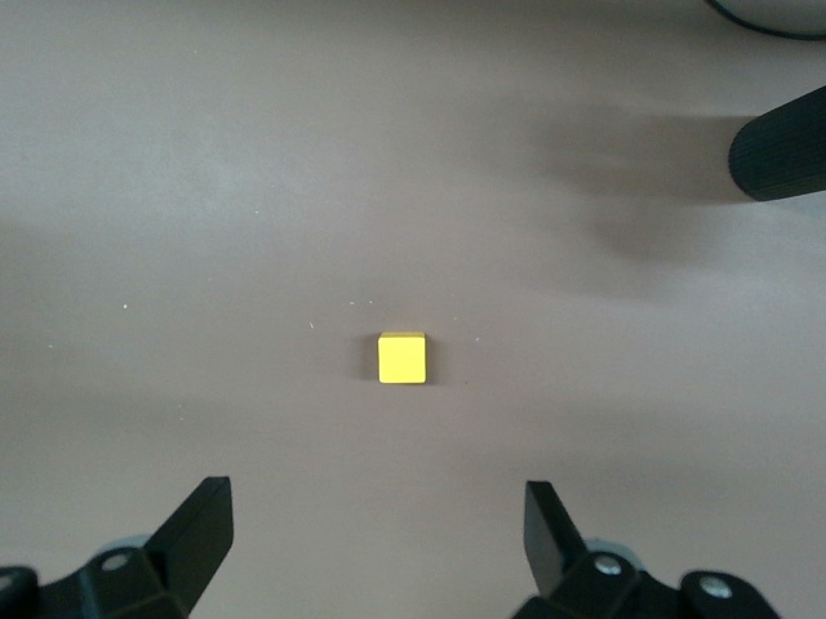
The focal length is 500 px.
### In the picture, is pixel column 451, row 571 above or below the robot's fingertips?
Pixel column 451, row 571 appears below the robot's fingertips in the picture.

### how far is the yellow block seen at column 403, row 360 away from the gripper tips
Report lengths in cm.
I estimate 37.4 cm.

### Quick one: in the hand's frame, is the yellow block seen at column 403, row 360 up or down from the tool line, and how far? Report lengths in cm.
Move 3.6 cm down.

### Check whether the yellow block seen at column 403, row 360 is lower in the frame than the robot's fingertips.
No.

